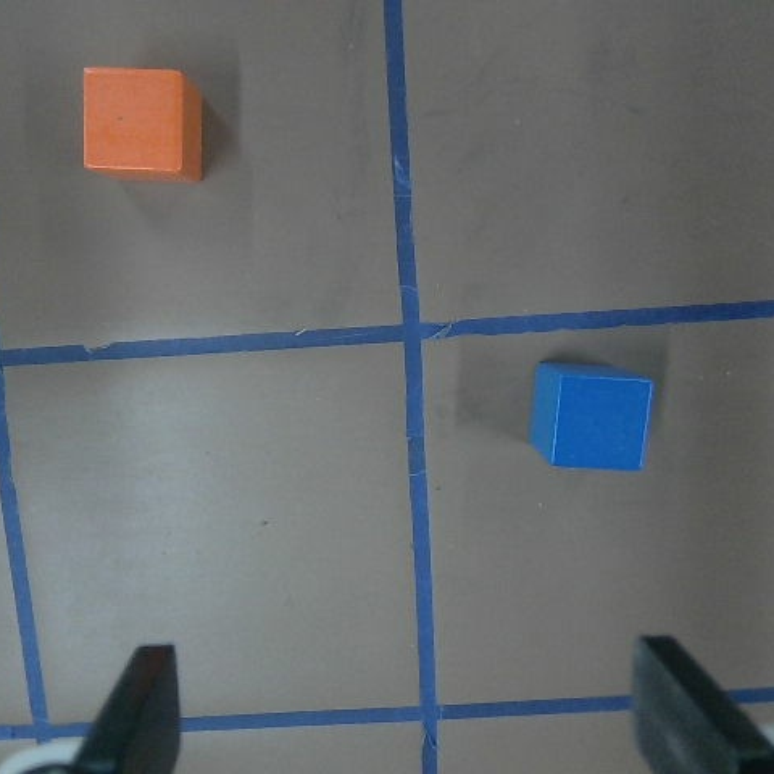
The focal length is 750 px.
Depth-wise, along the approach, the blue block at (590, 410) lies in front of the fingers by 22.6 cm.
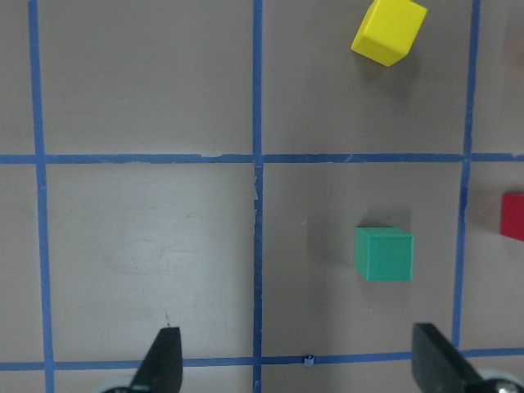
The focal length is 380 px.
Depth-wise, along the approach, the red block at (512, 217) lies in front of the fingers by 27.1 cm.
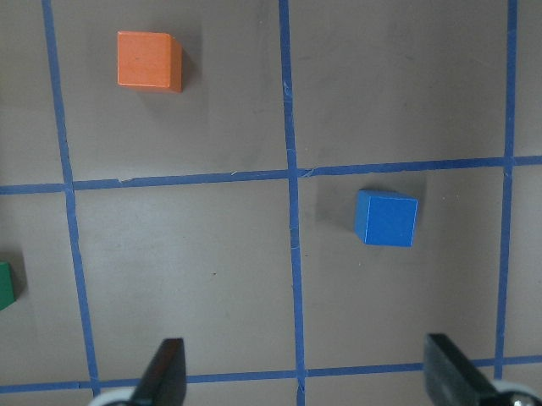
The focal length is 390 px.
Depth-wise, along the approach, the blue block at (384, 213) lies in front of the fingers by 22.7 cm.
